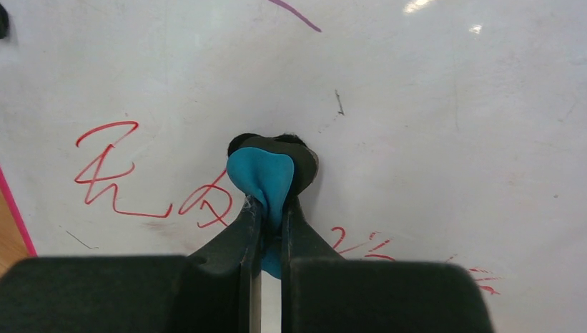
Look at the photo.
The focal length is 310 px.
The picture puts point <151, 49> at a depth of 135 millimetres.
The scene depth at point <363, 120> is 131 millimetres.
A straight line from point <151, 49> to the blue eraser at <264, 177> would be 78 millimetres long.
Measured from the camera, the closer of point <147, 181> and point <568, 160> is point <568, 160>.
